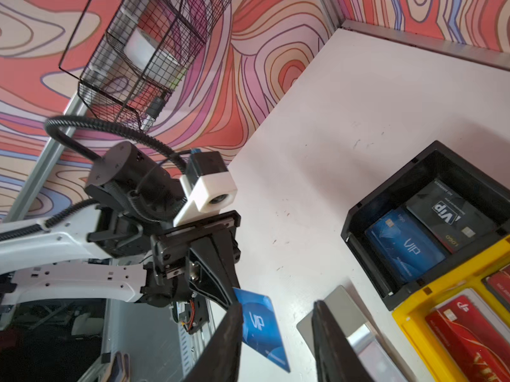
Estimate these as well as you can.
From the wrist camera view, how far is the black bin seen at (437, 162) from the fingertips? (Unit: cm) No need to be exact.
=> 31 centimetres
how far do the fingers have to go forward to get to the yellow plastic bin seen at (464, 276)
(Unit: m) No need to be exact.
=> 0.09 metres
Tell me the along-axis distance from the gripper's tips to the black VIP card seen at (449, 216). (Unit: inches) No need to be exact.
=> 7 inches
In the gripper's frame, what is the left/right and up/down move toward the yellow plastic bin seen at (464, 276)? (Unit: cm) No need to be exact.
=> 19 centimetres to the right / 8 centimetres down
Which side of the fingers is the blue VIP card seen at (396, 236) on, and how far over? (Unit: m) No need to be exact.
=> 0.18 metres to the right
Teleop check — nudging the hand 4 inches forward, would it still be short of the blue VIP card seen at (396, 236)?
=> Yes
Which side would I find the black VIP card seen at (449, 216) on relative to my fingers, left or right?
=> Right
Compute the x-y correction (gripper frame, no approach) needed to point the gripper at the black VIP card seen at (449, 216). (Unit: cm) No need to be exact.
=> 23 centimetres to the right / 7 centimetres down
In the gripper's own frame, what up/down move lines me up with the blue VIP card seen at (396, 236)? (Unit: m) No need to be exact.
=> 0.11 metres down
